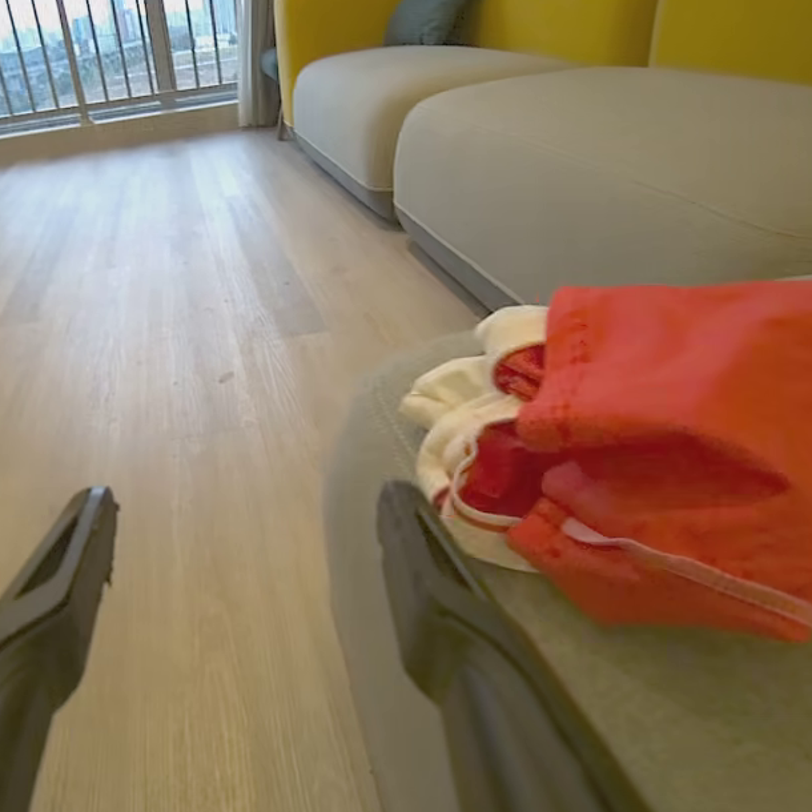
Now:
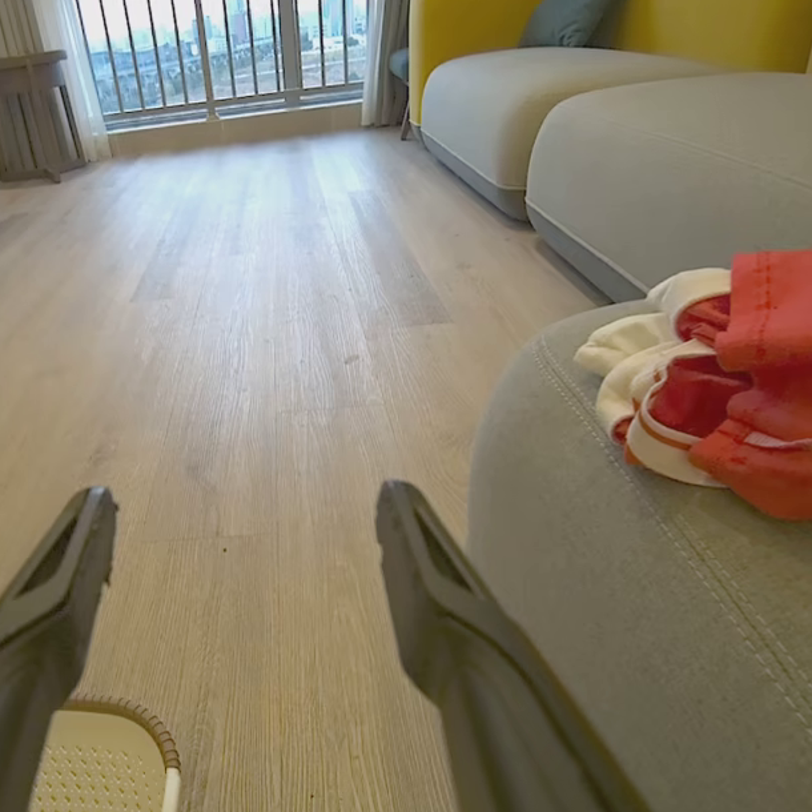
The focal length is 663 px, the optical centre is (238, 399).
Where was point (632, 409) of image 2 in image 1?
[448, 481]
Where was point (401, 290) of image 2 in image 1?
[277, 299]
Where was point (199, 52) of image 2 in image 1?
[66, 55]
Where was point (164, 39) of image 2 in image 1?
[28, 42]
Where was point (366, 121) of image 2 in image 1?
[243, 122]
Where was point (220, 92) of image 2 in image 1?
[92, 96]
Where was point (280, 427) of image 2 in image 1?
[152, 459]
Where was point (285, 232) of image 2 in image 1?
[162, 241]
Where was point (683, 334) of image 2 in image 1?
[502, 388]
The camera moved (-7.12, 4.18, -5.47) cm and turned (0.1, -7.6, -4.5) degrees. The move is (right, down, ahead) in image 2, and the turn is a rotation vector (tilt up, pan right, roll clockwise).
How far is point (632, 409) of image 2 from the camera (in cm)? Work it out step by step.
Same point in image 1: (448, 481)
Lens distortion: small
With the camera's turn undone = (448, 481) rotated by (-0.1, 7.6, 4.5) degrees = (542, 507)
Shift in y = 507 - 409 = 98 px
Pixels from centre = 507 - 399 = 108 px
Depth = (focal length * move down - pixels from centre * move ahead) / shift = (663 * 4.18 - 108 * (-5.47)) / 98 = (2771.34 - (-590.76)) / 98 = 3362.1 / 98 = 34.3 cm
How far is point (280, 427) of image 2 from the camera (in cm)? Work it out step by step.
Same point in image 1: (152, 459)
Lens distortion: small
With the camera's turn undone = (152, 459) rotated by (-0.1, 7.6, 4.5) degrees = (236, 456)
Shift in x = 236 - 280 = -44 px
Pixels from centre = 236 - 238 = -2 px
Depth = (focal length * move right - pixels from centre * move ahead) / shift = (663 * (-7.12) - (-2) * (-5.47)) / (-44) = (-4720.56 - 10.94) / (-44) = -4731.5 / (-44) = 107.5 cm
